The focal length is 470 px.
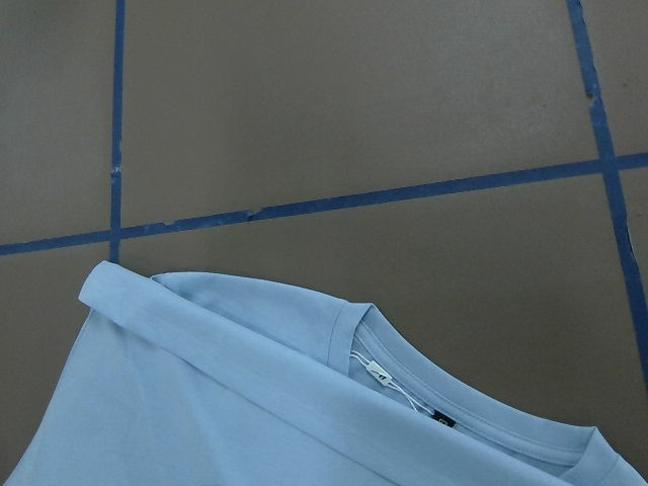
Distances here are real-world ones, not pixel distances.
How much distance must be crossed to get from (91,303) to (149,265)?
0.05m

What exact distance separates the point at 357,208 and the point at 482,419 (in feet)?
0.56

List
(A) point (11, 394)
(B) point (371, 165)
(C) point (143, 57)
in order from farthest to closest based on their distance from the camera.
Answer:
(C) point (143, 57), (A) point (11, 394), (B) point (371, 165)

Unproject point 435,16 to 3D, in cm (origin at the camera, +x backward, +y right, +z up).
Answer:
(-37.8, 8.9, 18.2)

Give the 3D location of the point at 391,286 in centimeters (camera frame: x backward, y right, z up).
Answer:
(-34.2, 4.8, -3.3)

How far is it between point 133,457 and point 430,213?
0.29 m

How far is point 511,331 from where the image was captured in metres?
0.32

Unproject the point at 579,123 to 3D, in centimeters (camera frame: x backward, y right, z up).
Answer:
(-33.3, 18.1, 8.5)

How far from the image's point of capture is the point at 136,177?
41.5cm

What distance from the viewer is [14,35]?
491 millimetres

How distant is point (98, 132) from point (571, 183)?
0.40 metres

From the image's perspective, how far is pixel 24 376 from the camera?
400mm

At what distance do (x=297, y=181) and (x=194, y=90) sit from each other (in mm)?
135

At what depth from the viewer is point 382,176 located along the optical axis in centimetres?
36.1

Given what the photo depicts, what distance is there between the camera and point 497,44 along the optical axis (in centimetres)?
36.0

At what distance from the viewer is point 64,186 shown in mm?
433

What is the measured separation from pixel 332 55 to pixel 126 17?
22.1cm

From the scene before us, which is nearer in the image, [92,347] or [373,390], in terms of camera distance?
[373,390]

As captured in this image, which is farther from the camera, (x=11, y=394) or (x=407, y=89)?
(x=11, y=394)

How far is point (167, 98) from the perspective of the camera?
0.42 m

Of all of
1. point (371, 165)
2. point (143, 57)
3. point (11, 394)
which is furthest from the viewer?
point (143, 57)

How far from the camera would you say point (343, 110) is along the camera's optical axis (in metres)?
0.38

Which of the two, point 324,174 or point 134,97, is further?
point 134,97
